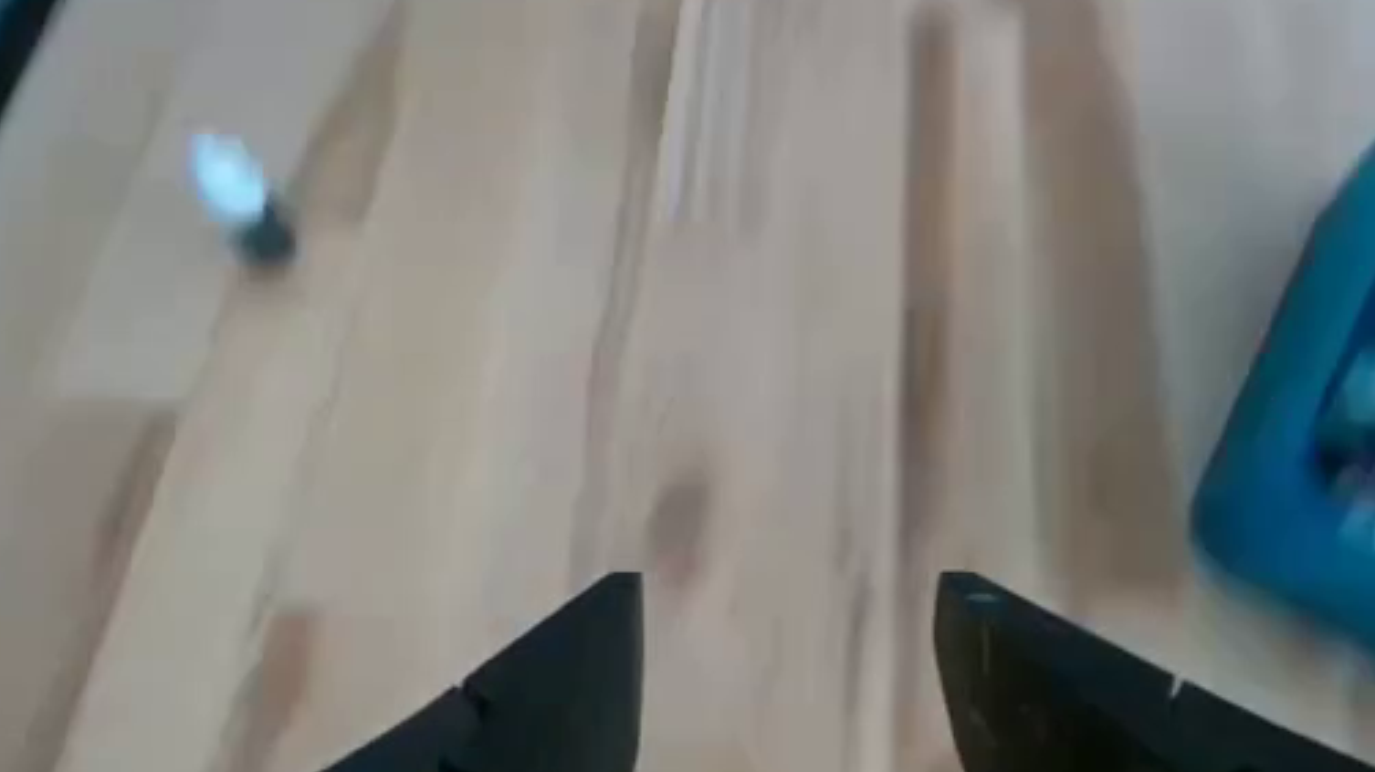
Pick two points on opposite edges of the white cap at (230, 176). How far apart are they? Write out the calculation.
Physical span ≈ 1.8 cm
Edges: (198, 189), (259, 165)
Apparent span = √((259 - 198)² + (189 - 165)²) = 66 px
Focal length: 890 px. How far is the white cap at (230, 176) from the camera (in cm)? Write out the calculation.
Distance from the camera = focal length × physical span / apparent span = 890 × 1.8 / 66 = 24.3 cm
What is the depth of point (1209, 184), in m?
0.322
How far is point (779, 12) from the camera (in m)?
0.343
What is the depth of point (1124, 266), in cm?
30.7
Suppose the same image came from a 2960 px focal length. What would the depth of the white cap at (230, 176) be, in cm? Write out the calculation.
Distance from the camera = focal length × physical span / apparent span = 2960 × 1.8 / 66 = 80.7 cm
